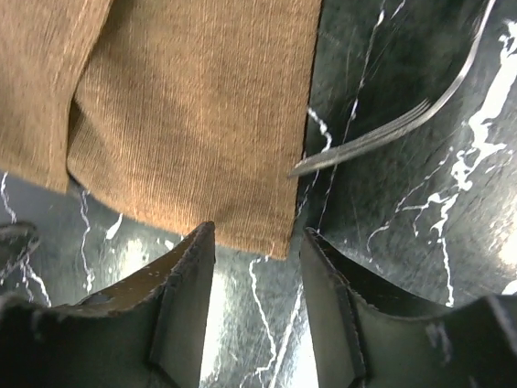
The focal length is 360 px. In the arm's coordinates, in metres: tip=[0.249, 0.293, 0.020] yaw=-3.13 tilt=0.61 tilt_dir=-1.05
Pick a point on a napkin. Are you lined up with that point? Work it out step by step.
Napkin: at (191, 103)
Going straight down, the gripper lands at: (260, 227)
Offset right in the image ≈ -0.027 m
Offset up in the image ≈ 0.052 m
Image right, in the arm's axes = (cos(yaw), sin(yaw)) = (cos(-3.13), sin(-3.13)) = (-1.000, -0.012)
Image up, in the arm's axes = (-sin(yaw), cos(yaw)) = (0.012, -1.000)
Move = offset right * image right + offset up * image up = -0.027 * (-1.000, -0.012) + 0.052 * (0.012, -1.000) = (0.028, -0.052) m
New position = tip + move = (0.249, 0.293) + (0.028, -0.052) = (0.277, 0.241) m
Distance to move = sqrt(0.028^2 + (-0.052)^2) = 0.059 m
Lined up (within 0.02 m)? 0.059 >= 0.02, so no
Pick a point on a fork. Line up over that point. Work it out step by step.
Fork: at (401, 122)
Going straight down, the gripper lands at: (260, 227)
Offset right in the image ≈ 0.053 m
Offset up in the image ≈ 0.048 m
Image right, in the arm's axes = (cos(yaw), sin(yaw)) = (cos(-3.13), sin(-3.13)) = (-1.000, -0.012)
Image up, in the arm's axes = (-sin(yaw), cos(yaw)) = (0.012, -1.000)
Move = offset right * image right + offset up * image up = 0.053 * (-1.000, -0.012) + 0.048 * (0.012, -1.000) = (-0.052, -0.049) m
New position = tip + move = (0.249, 0.293) + (-0.052, -0.049) = (0.197, 0.244) m
Distance to move = sqrt((-0.052)^2 + (-0.049)^2) = 0.071 m
Lined up to begin with (within 0.02 m)? 0.071 >= 0.02, so no
